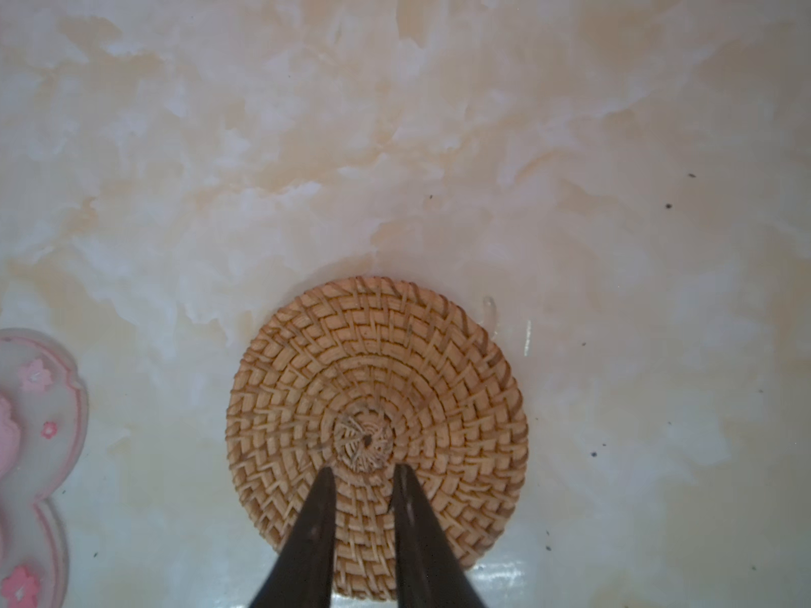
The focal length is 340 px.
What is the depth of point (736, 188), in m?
0.117
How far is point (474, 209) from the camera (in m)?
0.126
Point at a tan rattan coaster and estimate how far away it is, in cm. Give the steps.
Pixel: (373, 381)
Edges: (237, 490), (513, 378)
Size in pixels = √((513 − 237)² + (490 − 378)²) = 298 px
Real size ≈ 10.6 cm
Distance = focal length × real size / size in pixels = 340 × 10.6 / 298 = 12.1 cm
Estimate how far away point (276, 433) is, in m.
0.124
